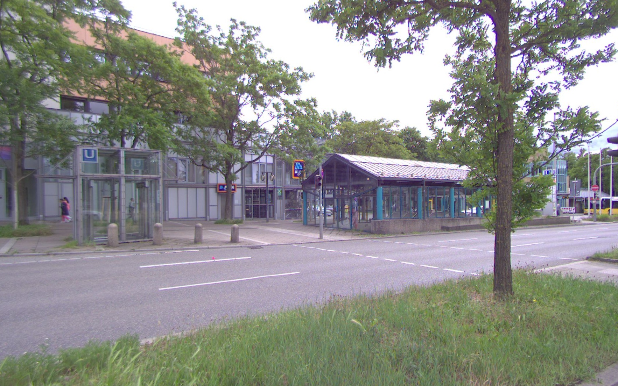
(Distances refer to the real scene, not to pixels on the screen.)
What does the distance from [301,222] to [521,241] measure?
1405 centimetres

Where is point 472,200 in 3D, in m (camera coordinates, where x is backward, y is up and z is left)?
(-4.76, -0.10, -2.28)

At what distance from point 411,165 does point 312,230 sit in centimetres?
868

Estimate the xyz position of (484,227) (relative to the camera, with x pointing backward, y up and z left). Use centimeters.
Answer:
(-448, -43, -230)

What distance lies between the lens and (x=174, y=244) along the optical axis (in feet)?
41.3

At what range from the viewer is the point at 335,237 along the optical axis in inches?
629

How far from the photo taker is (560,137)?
4226 millimetres

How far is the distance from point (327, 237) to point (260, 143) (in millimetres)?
14285

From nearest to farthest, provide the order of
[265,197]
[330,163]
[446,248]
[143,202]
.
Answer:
[446,248] < [143,202] < [330,163] < [265,197]

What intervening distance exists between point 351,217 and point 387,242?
7534 mm

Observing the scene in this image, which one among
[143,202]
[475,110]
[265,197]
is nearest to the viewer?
[475,110]

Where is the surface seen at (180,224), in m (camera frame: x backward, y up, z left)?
(-21.47, -1.87, 7.96)

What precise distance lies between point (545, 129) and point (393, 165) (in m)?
17.3

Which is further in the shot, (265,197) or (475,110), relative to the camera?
(265,197)

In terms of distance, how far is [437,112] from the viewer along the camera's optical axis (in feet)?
14.8

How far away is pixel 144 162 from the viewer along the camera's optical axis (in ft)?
52.7

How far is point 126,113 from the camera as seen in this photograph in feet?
50.7

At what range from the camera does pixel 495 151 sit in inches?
170

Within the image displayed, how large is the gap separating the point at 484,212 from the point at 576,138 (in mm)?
1340

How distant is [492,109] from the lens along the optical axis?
412cm

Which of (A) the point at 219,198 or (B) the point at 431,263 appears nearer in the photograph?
(B) the point at 431,263

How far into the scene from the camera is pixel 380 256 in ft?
31.6

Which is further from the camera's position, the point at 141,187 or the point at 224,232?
the point at 224,232
